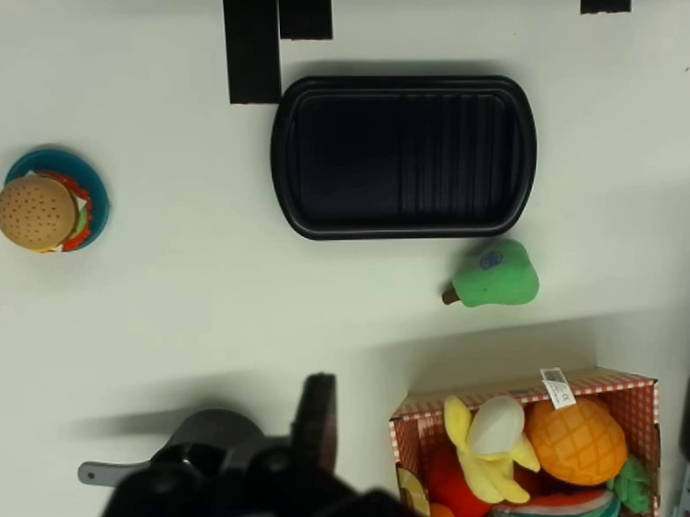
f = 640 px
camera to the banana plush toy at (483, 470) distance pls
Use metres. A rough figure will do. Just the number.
0.61

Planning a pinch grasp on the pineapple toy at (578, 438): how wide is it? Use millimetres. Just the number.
90

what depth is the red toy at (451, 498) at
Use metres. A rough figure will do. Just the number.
0.67

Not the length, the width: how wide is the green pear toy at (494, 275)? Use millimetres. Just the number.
83

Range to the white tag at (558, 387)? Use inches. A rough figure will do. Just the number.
24

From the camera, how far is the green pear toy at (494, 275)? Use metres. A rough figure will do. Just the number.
0.64

